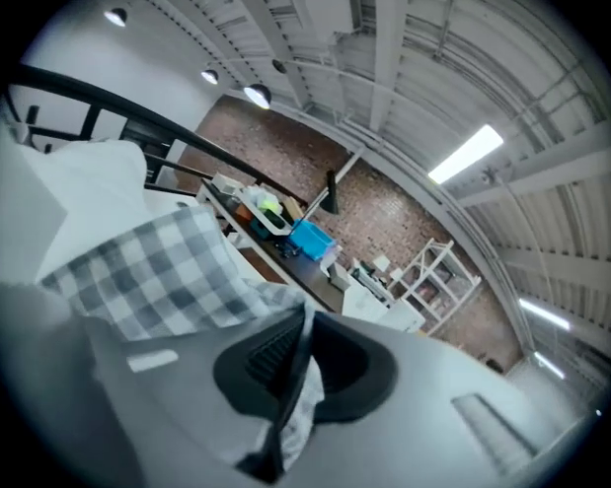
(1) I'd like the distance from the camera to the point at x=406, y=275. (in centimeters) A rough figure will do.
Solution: About 242cm
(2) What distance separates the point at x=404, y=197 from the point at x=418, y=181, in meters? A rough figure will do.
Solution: About 0.42m
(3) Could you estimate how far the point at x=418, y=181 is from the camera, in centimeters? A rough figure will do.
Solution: About 223cm
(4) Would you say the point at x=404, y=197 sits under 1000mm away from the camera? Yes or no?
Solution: No
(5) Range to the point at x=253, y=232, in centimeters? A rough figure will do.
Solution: About 78cm
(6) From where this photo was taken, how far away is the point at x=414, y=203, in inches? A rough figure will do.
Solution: About 91in
